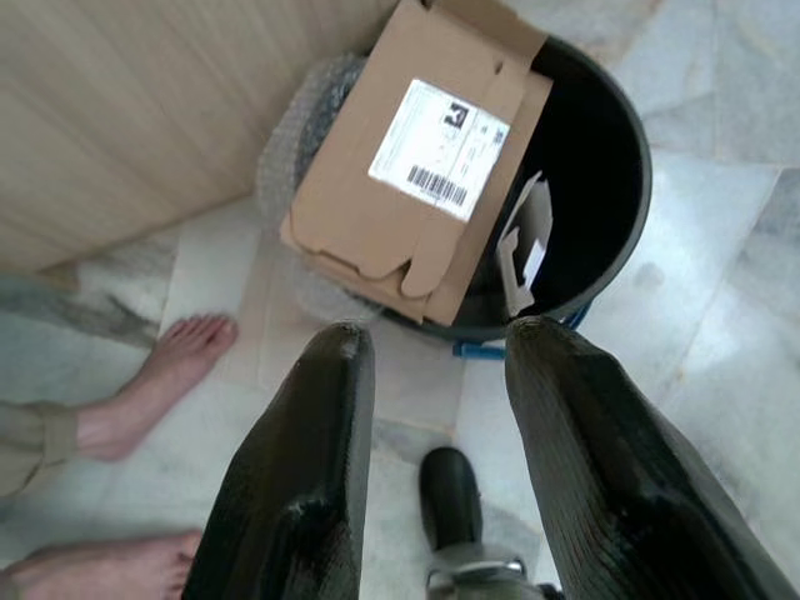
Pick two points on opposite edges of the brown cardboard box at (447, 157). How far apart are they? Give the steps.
Actual size ≈ 15.7 cm
Endpoints: (342, 110), (509, 185)
Size in pixels = √((509 - 342)² + (185 - 110)²) = 183 px
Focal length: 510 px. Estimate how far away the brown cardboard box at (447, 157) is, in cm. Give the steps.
Distance = focal length · actual size / size in pixels = 510 · 15.7 / 183 = 43.8 cm
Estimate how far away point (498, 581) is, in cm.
30.8
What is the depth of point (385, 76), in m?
0.441
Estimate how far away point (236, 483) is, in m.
0.062
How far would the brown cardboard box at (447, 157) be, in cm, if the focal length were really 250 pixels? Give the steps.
Distance = focal length · actual size / size in pixels = 250 · 15.7 / 183 = 21.4 cm
